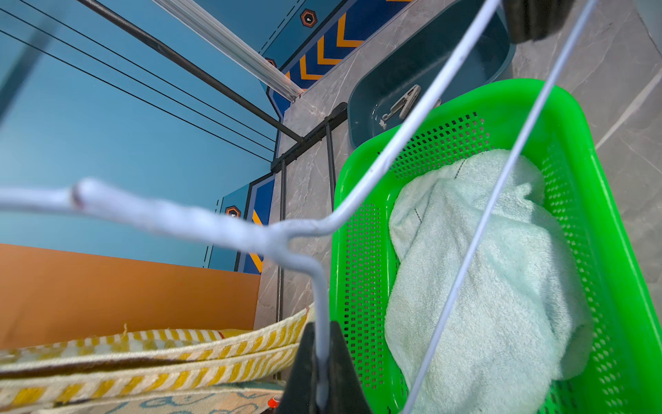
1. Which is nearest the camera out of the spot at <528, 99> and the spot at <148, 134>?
The spot at <528, 99> is closest.
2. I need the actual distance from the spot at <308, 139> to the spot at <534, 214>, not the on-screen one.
Straight line: 49.2 cm.
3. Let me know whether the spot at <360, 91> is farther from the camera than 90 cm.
no
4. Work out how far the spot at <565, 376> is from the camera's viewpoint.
Around 20.4 cm.
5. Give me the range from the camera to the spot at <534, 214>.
Approximately 23.4 cm.
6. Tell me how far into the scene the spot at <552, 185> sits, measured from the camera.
I'd say 23.1 cm.
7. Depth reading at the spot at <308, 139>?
Somewhere near 61.9 cm.
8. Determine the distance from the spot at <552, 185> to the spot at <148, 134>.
Best guess: 70.2 cm.
